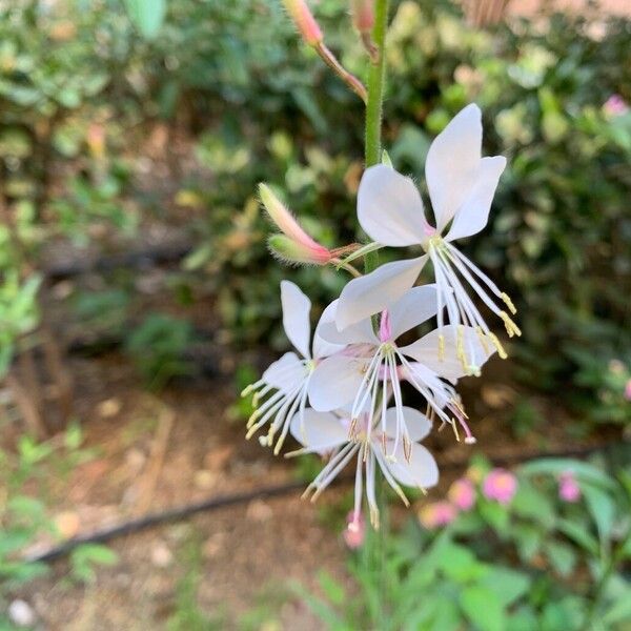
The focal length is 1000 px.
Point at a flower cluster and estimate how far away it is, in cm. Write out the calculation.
Location: (386, 323)
Edges: (313, 496), (471, 105)
Apparent span = sqrt((471 - 313)**2 + (496 - 105)**2) = 422 px
Physical span ~ 8.6 cm
Distance from the camera = focal length * physical span / apparent span = 1000 * 8.6 / 422 = 20.4 cm
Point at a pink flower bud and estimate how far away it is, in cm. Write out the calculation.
Location: (291, 232)
Edges: (259, 185), (316, 264)
Apparent span = sqrt((316 - 259)**2 + (264 - 185)**2) = 97 px
Physical span ~ 2.0 cm
Distance from the camera = focal length * physical span / apparent span = 1000 * 2.0 / 97 = 20.6 cm
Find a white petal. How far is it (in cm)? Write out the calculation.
Location: (453, 163)
Edges: (436, 228), (471, 104)
Apparent span = sqrt((471 - 436)**2 + (228 - 104)**2) = 129 px
Physical span ~ 2.4 cm
Distance from the camera = focal length * physical span / apparent span = 1000 * 2.4 / 129 = 18.6 cm
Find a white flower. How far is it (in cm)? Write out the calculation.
Location: (411, 227)
Edges: (439, 351), (466, 107)
Apparent span = sqrt((466 - 439)**2 + (351 - 107)**2) = 245 px
Physical span ~ 4.5 cm
Distance from the camera = focal length * physical span / apparent span = 1000 * 4.5 / 245 = 18.4 cm
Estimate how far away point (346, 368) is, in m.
0.21
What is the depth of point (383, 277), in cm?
18.2
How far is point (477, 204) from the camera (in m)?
0.19
